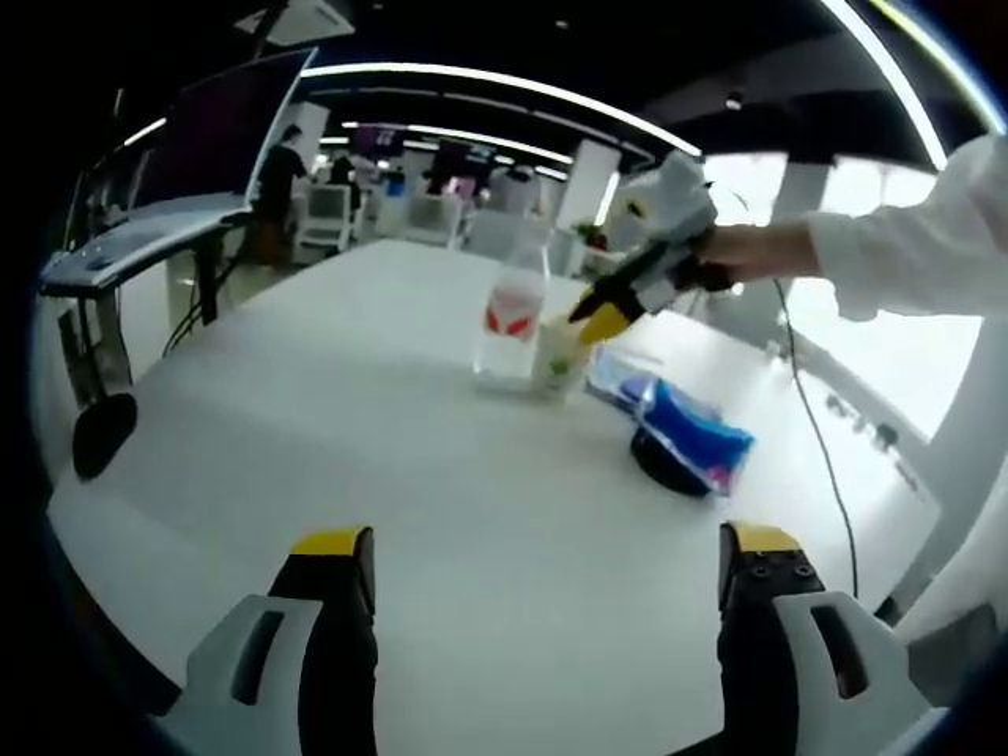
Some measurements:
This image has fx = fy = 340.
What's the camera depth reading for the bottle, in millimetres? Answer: 344 mm
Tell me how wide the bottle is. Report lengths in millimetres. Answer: 51 mm
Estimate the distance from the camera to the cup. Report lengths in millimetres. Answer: 343 mm
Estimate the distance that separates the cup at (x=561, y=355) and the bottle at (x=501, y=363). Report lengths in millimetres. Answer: 62 mm
